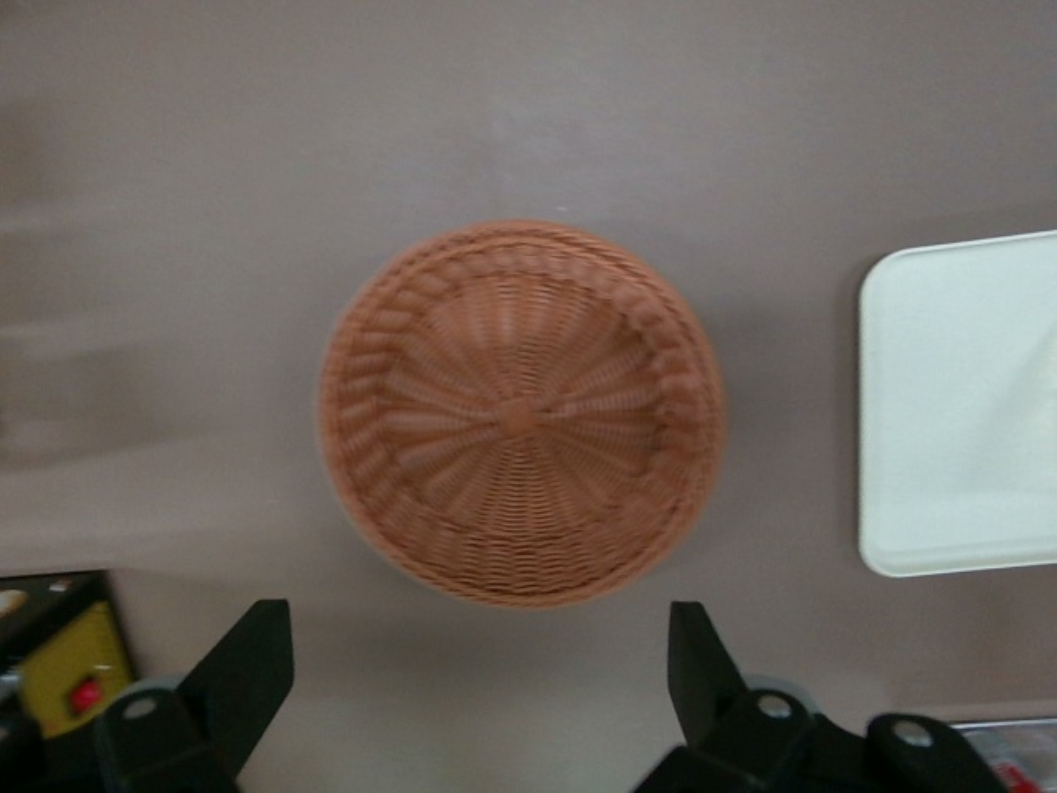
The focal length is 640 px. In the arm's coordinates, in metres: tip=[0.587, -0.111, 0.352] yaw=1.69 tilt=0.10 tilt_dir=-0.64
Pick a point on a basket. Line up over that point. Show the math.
Basket: at (521, 415)
Going straight down, the gripper lands at: (544, 369)
Error right in the picture ≈ -0.019 m
Error up in the picture ≈ -0.037 m
Picture right, in the arm's axes = (cos(yaw), sin(yaw)) = (cos(1.69), sin(1.69)) = (-0.119, 0.993)
Picture up, in the arm's axes = (-sin(yaw), cos(yaw)) = (-0.993, -0.119)
Move = error right × picture right + error up × picture up = -0.019 × (-0.119, 0.993) + (-0.037) × (-0.993, -0.119) = (0.039, -0.014) m
Goal = tip + move = (0.587, -0.111) + (0.039, -0.014) = (0.626, -0.125) m
Distance to move = √(0.039² + (-0.014)²) = 0.041 m
Lined up before moving (within 0.02 m)? 0.041 ≥ 0.02, so no
